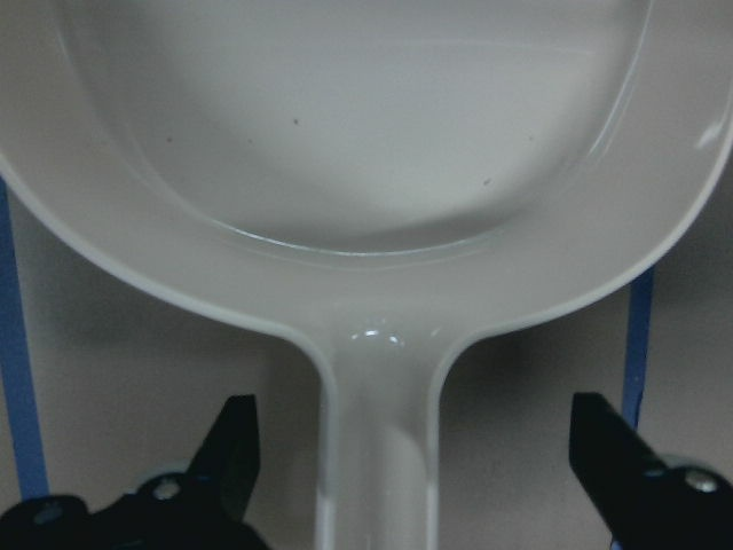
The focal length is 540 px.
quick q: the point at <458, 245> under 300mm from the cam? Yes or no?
Yes
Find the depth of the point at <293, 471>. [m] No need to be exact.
0.21
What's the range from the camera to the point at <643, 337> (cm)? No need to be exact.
23
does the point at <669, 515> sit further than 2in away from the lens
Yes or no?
Yes
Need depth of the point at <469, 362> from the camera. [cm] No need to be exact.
22
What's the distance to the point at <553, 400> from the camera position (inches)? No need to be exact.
9
